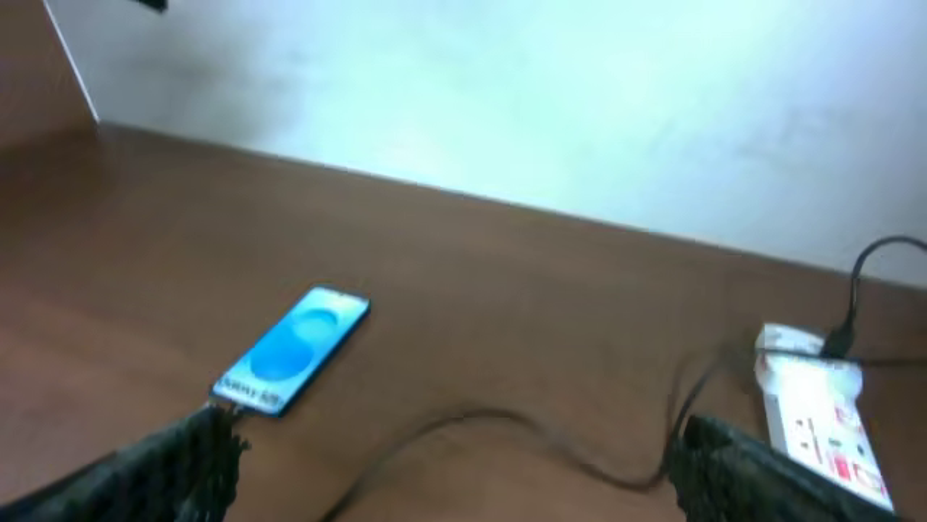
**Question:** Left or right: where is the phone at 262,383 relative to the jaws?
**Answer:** Left

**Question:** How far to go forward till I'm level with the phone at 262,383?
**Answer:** About 25.4cm

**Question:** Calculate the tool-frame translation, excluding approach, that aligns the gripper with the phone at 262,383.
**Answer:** 17.3cm left and 19.7cm down

